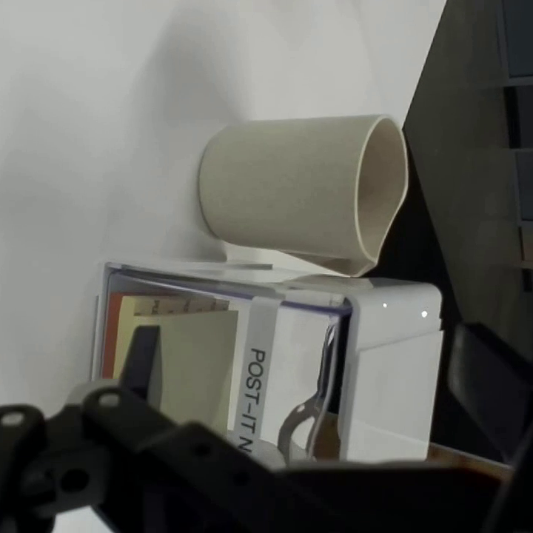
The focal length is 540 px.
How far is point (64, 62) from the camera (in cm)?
24.1
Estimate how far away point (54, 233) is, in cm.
25.0
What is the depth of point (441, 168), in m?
3.281
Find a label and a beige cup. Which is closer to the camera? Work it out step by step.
Label: at (261, 317), depth ≈ 21.0 cm
Beige cup: at (301, 176), depth ≈ 28.2 cm
Comparison: 21.0 < 28.2
Closer: label
